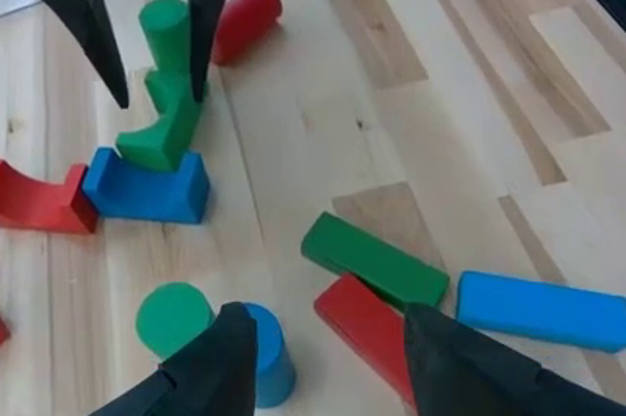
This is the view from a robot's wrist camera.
The Euclidean distance from the gripper fingertips to the green cylinder at x=165, y=21 is 244 millimetres.
To line the gripper up with the blue cylinder at x=276, y=371, it needs to move 13 millimetres left.
The fingertips would draw level with the red arch block at x=25, y=204 after a forward move of 186 millimetres.
Judging by the wrist camera, the tool tip reaches alignment with the blue cylinder at x=276, y=371 by moving down.
From the end effector fingertips to the green bar at x=343, y=247 it is 154 millimetres.
The approach-axis offset between the TCP and the blue cylinder at x=276, y=371 is 72 millimetres.
The lateral move that lines the hand up with the red arch block at x=25, y=204 is 161 millimetres left.
